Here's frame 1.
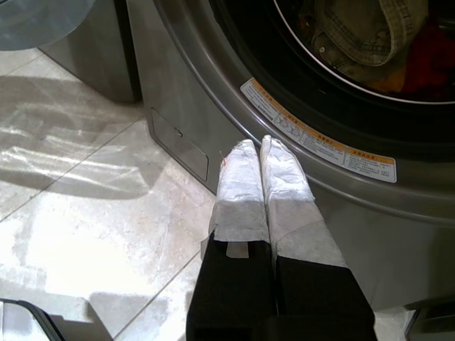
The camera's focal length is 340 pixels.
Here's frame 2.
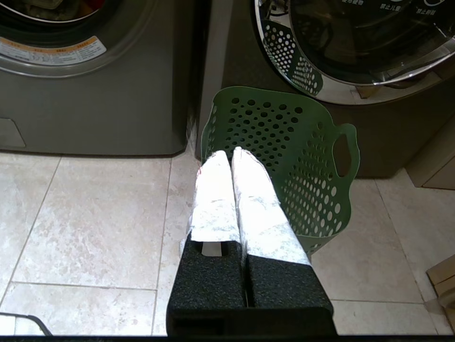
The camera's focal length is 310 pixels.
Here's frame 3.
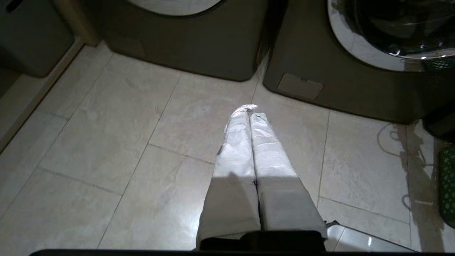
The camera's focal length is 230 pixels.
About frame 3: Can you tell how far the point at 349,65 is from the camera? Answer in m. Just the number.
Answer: 0.778
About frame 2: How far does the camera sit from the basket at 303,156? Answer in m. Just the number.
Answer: 0.814
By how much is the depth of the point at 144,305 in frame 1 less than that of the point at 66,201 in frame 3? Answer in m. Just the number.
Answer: 0.168
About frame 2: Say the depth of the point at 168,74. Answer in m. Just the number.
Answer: 0.725
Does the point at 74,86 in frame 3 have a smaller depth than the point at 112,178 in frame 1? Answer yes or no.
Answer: no
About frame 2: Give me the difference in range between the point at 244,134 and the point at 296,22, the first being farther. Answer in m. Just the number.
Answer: 0.207
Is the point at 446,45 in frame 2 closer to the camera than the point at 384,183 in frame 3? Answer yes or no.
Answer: yes
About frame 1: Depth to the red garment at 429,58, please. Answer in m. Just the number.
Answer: 0.564
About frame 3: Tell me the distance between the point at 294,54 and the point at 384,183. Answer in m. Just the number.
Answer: 0.600
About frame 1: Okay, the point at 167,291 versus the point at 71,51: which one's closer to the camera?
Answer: point at 167,291
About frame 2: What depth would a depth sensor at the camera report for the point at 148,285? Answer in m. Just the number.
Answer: 0.704
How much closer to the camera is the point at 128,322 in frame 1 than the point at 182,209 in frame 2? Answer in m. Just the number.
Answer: 0.212
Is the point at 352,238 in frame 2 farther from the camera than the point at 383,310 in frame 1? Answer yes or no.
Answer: yes
